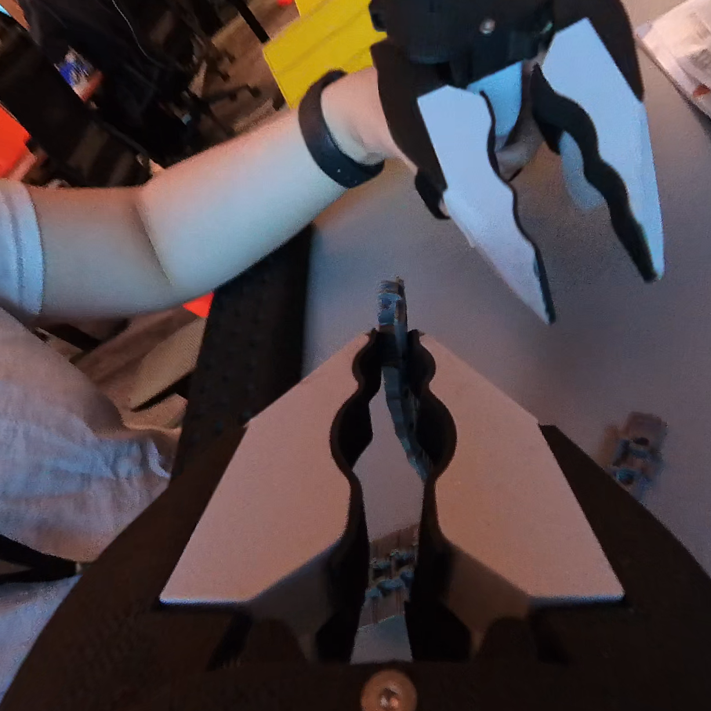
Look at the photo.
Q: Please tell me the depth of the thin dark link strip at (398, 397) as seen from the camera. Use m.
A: Maybe 0.138 meters.
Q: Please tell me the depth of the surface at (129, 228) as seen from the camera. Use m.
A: Maybe 0.399 meters.
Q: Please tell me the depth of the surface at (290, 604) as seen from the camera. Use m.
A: Maybe 0.066 meters.
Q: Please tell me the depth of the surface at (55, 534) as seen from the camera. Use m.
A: Maybe 0.294 meters.
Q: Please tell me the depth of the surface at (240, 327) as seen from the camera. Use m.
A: Maybe 0.366 meters.
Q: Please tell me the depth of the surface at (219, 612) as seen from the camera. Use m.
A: Maybe 0.063 meters.
